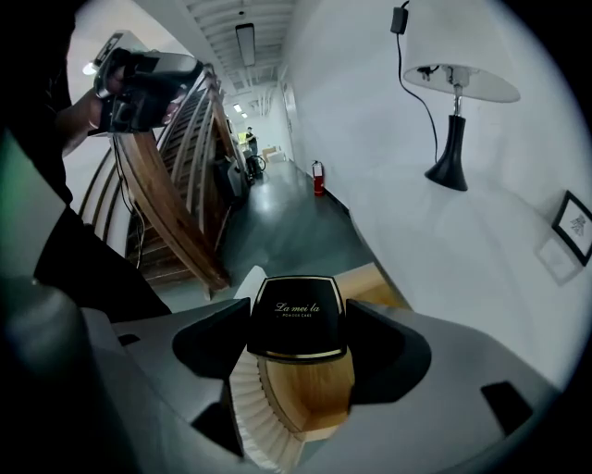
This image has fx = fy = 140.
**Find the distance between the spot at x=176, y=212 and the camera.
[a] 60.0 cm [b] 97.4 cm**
a

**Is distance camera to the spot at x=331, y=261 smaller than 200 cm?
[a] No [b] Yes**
b

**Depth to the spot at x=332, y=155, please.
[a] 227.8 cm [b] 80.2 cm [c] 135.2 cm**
c

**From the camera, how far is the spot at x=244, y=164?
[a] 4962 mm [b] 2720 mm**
b

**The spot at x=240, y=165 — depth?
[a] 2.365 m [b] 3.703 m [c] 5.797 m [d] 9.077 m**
a

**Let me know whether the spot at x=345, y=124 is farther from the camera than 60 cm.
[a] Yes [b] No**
a

